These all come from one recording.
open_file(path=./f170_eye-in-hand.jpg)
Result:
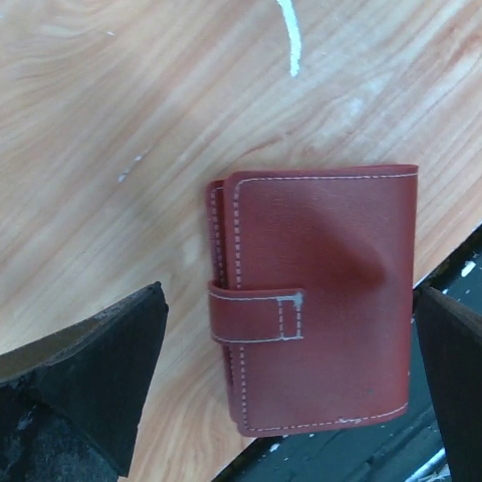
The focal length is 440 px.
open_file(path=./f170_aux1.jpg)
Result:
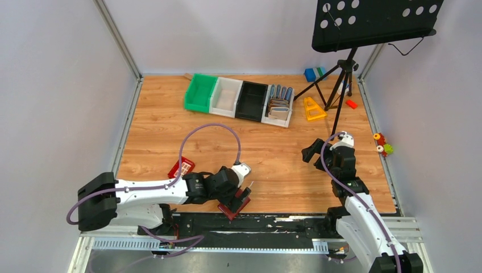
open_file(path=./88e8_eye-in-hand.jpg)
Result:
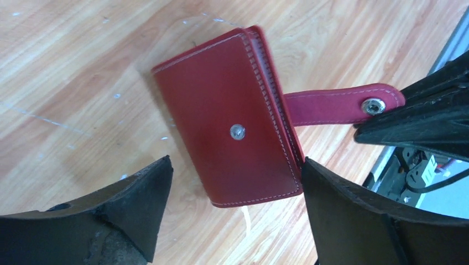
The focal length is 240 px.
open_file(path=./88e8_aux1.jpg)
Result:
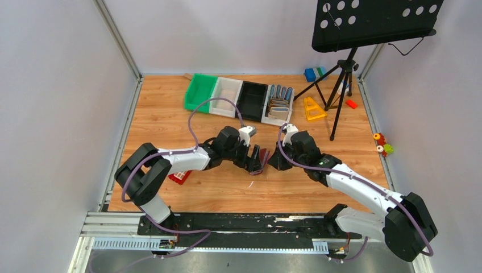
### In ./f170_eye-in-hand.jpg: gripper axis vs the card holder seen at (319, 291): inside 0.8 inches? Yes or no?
Yes.

